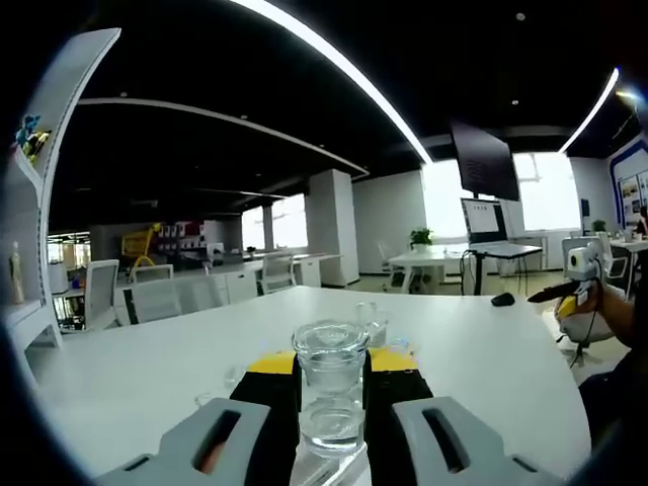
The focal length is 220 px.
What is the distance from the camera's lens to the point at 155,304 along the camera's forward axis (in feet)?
2.191

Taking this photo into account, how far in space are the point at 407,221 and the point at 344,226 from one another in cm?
156.0

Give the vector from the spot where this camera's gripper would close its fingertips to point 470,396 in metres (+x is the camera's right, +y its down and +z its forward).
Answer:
(0.228, 0.192, 0.102)

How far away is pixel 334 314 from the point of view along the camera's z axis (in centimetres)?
74.9

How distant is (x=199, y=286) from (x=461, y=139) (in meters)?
1.368

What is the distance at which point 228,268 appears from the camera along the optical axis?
2586mm

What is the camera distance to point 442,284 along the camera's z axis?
3631 mm

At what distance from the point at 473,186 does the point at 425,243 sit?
86.40 inches

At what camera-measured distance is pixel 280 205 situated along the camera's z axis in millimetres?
5718

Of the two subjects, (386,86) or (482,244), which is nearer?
(482,244)

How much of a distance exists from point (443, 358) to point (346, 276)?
4.105m

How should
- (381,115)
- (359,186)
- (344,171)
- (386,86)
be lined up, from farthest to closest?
(359,186) → (344,171) → (381,115) → (386,86)

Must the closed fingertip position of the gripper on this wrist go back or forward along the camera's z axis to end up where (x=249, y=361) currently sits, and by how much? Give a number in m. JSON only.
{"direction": "forward", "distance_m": 0.297}

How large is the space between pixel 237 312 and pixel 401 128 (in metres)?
3.067

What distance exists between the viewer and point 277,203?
574.3cm

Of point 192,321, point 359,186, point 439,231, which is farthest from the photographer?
point 359,186

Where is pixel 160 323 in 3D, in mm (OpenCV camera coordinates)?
(-669, 301, 602)

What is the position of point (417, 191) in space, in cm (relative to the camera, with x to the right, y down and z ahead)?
(205.6, -129.7, 467.3)

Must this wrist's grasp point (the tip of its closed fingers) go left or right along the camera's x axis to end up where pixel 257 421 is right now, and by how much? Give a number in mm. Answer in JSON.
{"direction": "left", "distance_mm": 19}

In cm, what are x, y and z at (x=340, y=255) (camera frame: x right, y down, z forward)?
(18.6, 17.0, 404.1)

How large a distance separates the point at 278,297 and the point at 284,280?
1.713 metres

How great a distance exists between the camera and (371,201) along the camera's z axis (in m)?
5.379

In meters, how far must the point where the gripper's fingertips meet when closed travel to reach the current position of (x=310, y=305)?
0.785

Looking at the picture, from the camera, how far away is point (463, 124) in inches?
28.93

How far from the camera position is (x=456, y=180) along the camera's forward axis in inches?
160.06

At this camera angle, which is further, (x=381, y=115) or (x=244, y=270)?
(x=381, y=115)
